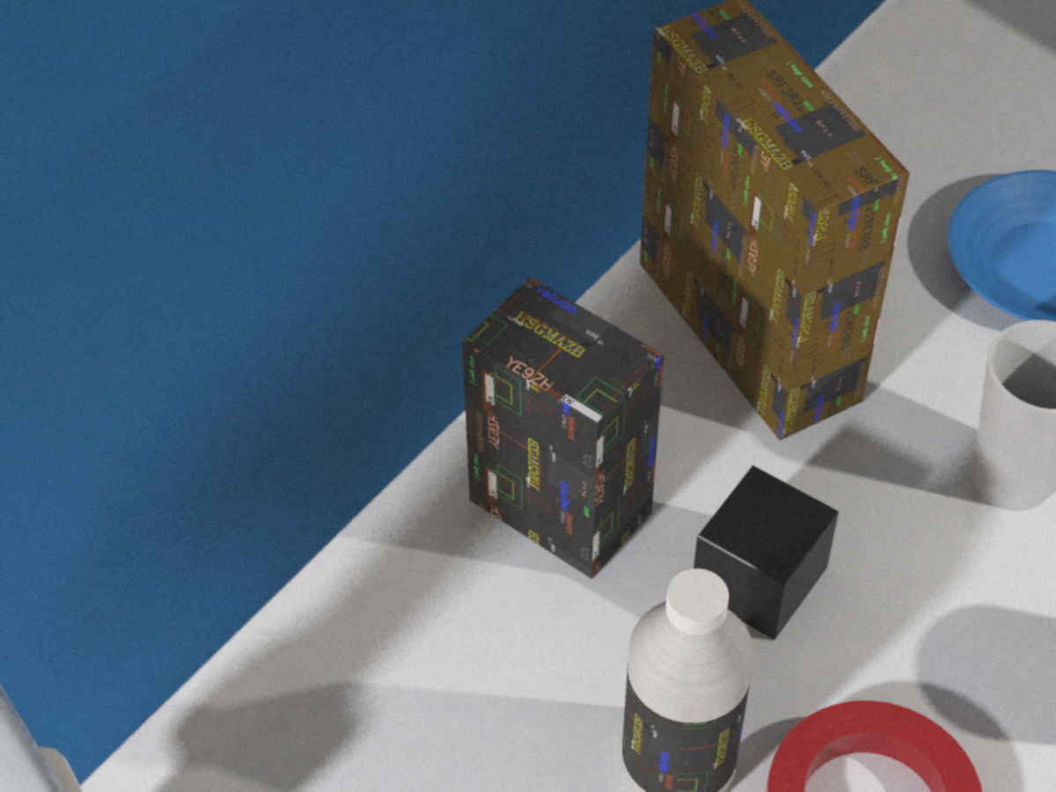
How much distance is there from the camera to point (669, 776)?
1.062 metres

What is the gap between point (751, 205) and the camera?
115.5 centimetres

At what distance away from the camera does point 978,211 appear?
134.9 centimetres

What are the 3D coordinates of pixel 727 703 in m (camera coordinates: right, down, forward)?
(0.100, 0.155, 1.008)

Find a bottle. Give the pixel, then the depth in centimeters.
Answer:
(686, 690), 99.6 centimeters

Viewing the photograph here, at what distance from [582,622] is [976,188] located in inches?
16.77

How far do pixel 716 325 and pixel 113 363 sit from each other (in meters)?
1.053

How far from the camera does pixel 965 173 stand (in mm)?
1394

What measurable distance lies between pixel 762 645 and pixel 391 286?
1.132 metres

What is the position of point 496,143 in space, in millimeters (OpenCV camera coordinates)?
(-37, -297, 2359)

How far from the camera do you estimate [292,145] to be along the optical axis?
7.737 feet

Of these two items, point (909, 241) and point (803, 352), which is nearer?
point (803, 352)

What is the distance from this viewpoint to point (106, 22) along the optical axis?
249.2 cm

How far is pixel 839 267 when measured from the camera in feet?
3.742

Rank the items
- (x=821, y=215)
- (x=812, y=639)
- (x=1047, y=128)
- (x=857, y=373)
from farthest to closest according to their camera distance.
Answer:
(x=1047, y=128), (x=857, y=373), (x=812, y=639), (x=821, y=215)

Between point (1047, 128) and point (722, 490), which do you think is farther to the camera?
point (1047, 128)

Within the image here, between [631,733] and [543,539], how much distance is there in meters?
0.171

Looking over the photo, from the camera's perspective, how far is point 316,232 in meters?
2.273
